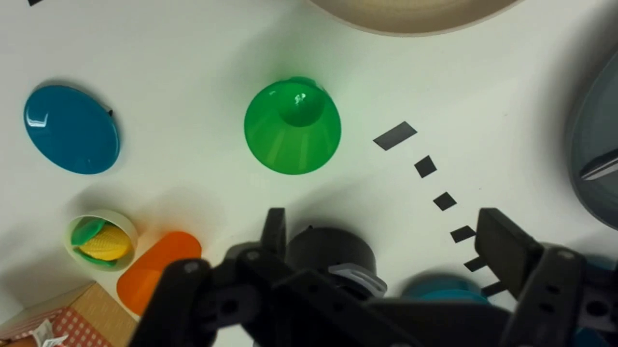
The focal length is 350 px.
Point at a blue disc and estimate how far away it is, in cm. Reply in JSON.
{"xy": [73, 129], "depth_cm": 36.4}
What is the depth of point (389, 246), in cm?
42.9
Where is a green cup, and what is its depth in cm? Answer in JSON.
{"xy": [292, 144], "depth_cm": 31.4}
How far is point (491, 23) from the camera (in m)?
0.305
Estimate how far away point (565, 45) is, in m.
0.311
